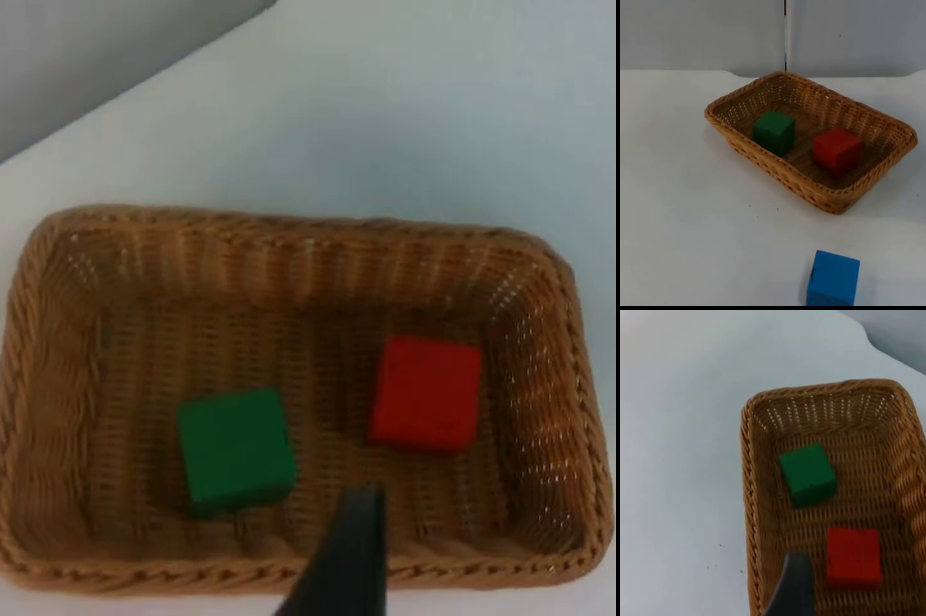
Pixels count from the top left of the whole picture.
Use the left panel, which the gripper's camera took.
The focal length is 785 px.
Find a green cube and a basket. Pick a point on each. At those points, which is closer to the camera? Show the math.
Green cube: pixel (235, 451), depth ~ 36.9 cm
Basket: pixel (284, 225), depth ~ 42.3 cm
Comparison: 36.9 < 42.3
Closer to the camera: green cube
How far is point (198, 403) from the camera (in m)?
0.377
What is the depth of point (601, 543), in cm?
37.8
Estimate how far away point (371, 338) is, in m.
0.464
